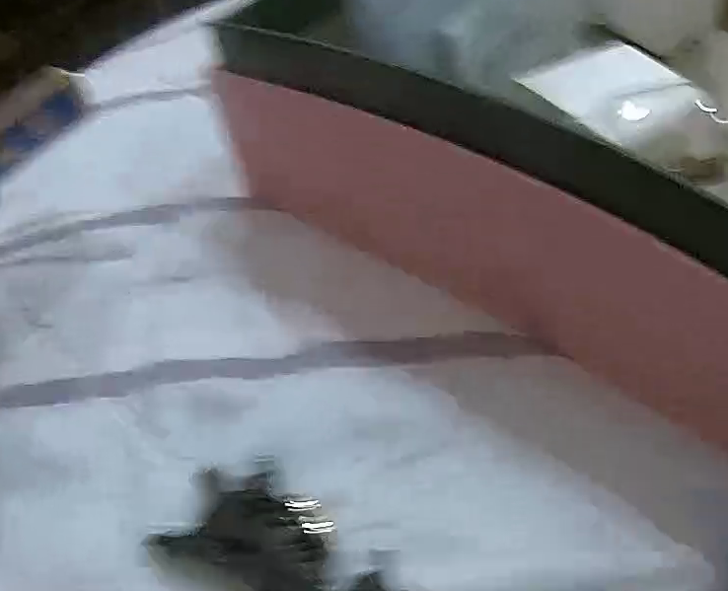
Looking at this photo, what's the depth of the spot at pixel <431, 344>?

Maybe 131mm.

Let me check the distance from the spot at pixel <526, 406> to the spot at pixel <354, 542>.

They're about 44mm apart.

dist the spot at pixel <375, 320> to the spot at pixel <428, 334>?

12mm or so.

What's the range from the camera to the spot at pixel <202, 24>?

It's 248mm away.

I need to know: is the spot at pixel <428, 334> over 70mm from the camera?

Yes.

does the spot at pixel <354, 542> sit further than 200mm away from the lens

No.

